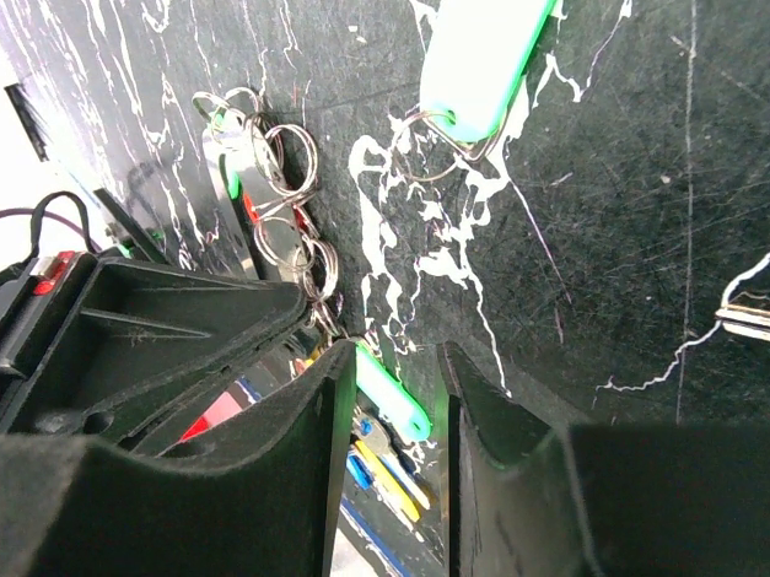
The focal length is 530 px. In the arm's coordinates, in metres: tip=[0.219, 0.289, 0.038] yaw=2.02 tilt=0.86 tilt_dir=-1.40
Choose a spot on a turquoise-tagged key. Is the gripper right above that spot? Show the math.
Turquoise-tagged key: pixel (489, 23)
Spot straight below the gripper: (450, 313)
Offset right in the image ~ 0.013 m
Offset up in the image ~ 0.084 m
Image right, in the arm's axes = (cos(yaw), sin(yaw)) = (cos(2.02), sin(2.02)) = (-0.434, 0.901)
Image up, in the arm's axes = (-sin(yaw), cos(yaw)) = (-0.901, -0.434)
Move = offset right * image right + offset up * image up = 0.013 * (-0.434, 0.901) + 0.084 * (-0.901, -0.434) = (-0.081, -0.025) m
Target = tip + move = (0.219, 0.289) + (-0.081, -0.025) = (0.138, 0.264) m
Distance to move = sqrt((-0.081)**2 + (-0.025)**2) = 0.085 m
Lined up (within 0.02 m)? 0.085 >= 0.02, so no
